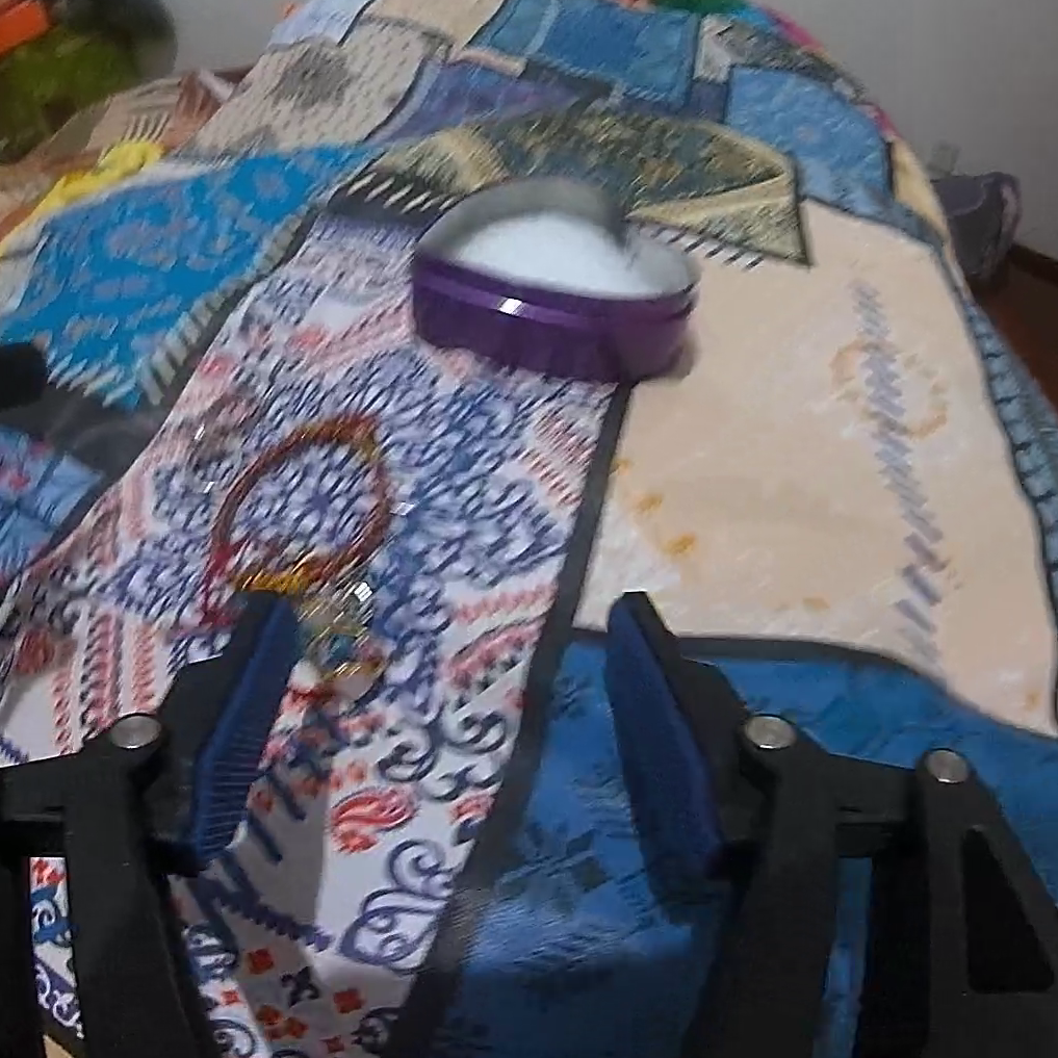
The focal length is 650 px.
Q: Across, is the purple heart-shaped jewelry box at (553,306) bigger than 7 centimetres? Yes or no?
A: Yes.
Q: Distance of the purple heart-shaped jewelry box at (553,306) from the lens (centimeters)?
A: 19.8 centimetres.
